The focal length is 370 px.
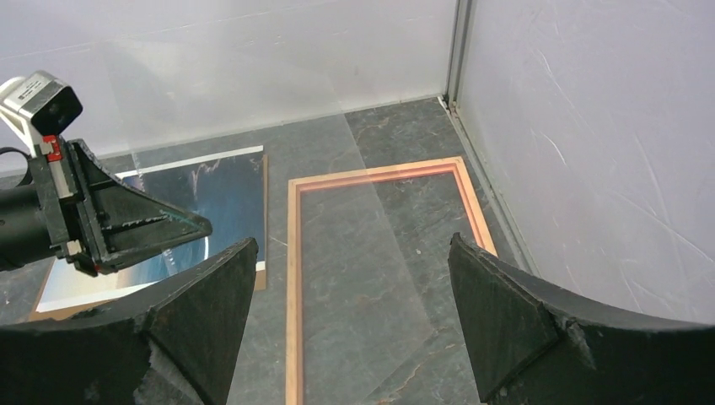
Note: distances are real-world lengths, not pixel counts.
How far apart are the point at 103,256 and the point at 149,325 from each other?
23.6cm

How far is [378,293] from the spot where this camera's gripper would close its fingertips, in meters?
0.445

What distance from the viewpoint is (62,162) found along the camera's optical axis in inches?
10.32

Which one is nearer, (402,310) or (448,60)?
(402,310)

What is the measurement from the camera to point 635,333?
1.96 inches

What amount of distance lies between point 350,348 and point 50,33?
0.741 metres

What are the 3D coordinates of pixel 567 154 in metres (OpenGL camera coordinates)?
(0.277, 0.064, -0.474)

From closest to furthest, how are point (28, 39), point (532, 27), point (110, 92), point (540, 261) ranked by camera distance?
point (532, 27) < point (540, 261) < point (28, 39) < point (110, 92)

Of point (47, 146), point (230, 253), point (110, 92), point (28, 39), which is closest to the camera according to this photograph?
point (230, 253)

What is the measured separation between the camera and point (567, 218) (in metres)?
0.498

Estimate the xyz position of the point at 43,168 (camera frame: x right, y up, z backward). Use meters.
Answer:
(-0.221, 0.025, -0.255)

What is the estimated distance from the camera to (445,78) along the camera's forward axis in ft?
2.717

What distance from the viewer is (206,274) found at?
100mm

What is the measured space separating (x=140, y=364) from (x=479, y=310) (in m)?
0.089

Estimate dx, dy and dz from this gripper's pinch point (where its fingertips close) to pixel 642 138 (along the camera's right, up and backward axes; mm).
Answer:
(280, 80, -201)

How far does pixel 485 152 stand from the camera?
73.9cm

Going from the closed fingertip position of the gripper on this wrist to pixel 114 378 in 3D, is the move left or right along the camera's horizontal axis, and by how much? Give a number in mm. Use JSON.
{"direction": "left", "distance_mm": 40}

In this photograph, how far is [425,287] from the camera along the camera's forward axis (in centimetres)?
57.4

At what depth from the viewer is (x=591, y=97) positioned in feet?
1.341

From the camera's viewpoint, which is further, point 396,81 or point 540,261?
point 396,81

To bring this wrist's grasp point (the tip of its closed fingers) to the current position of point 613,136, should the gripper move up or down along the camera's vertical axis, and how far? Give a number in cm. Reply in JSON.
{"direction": "up", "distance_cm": 8.9}

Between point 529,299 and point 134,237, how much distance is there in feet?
0.957

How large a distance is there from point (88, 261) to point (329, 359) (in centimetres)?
35.7

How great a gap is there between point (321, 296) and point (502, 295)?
0.511m

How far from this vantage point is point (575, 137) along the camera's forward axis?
45.0 centimetres

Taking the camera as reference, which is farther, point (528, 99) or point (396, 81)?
point (396, 81)

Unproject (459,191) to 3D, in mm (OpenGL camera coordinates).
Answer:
(191, 23, -673)
